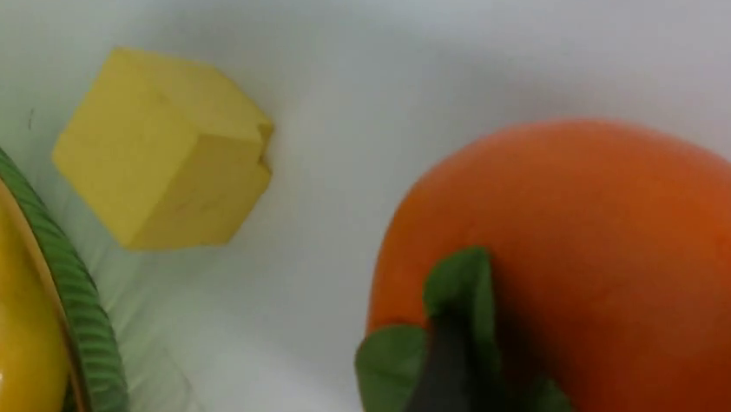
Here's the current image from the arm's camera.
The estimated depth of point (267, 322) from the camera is 21.3 centimetres.
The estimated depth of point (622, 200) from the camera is 10.4 centimetres.
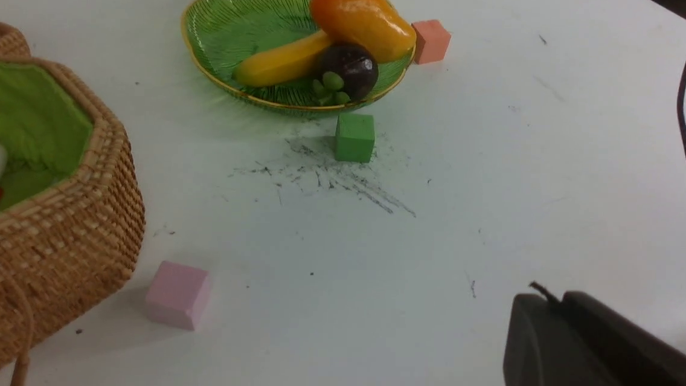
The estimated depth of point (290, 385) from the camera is 40.0 centimetres.
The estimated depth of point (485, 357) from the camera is 42.7 centimetres.
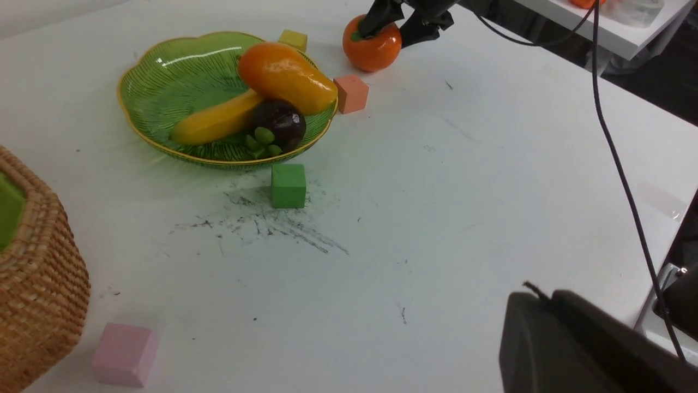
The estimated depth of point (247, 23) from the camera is 74.8 centimetres.
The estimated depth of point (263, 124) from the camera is 52.5 centimetres.
